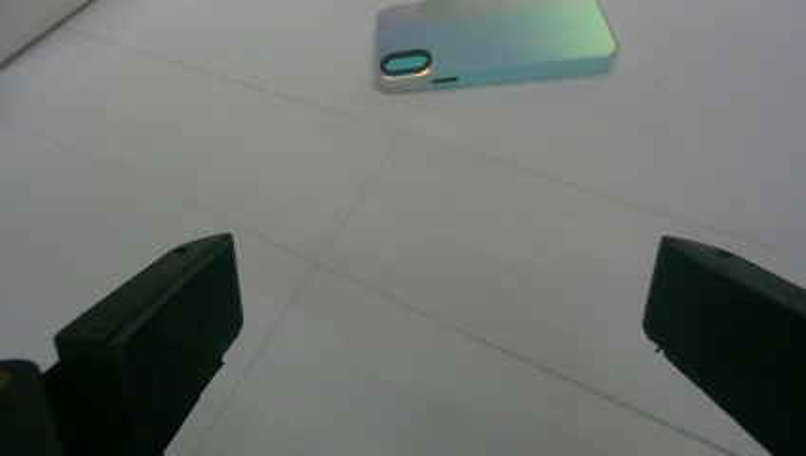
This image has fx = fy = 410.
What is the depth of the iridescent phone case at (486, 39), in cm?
26.0
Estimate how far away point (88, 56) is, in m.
0.319
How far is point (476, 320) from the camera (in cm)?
18.4
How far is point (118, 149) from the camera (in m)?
0.265
